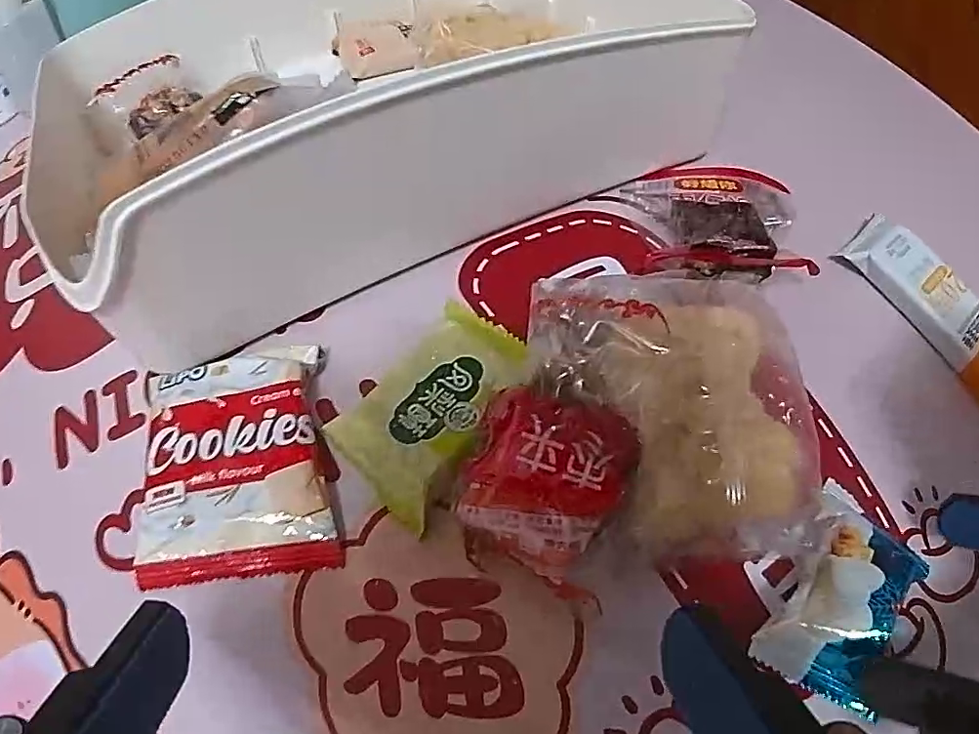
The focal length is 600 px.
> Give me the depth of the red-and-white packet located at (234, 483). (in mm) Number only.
181
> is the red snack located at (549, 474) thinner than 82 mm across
Yes.
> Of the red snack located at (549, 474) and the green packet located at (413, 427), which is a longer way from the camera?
green packet
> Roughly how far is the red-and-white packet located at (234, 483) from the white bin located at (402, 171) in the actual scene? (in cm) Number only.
11.6
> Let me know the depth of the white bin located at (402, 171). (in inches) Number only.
7.4
